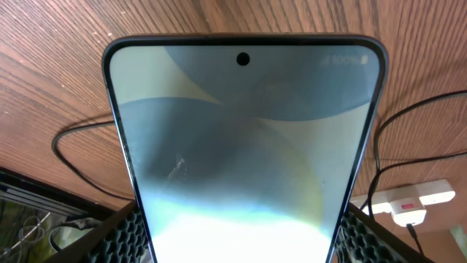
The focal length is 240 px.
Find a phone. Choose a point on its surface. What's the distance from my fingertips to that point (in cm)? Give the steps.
Where the fingertips would meet: at (231, 216), depth: about 9.5 cm
Phone: at (244, 109), depth: about 6.7 cm
Forward = object depth - fingertip depth = 6.7 - 9.5 = -2.8 cm
Right of the fingertips: about 0.4 cm
Down from the fingertips: about -4.0 cm
Distance = sqrt(forward^2 + right^2 + down^2) = sqrt((-2.8)^2 + 0.4^2 + (-4.0)^2) = 4.9 cm
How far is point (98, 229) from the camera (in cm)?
7.0
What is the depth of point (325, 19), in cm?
17.5
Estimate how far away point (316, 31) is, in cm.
18.2
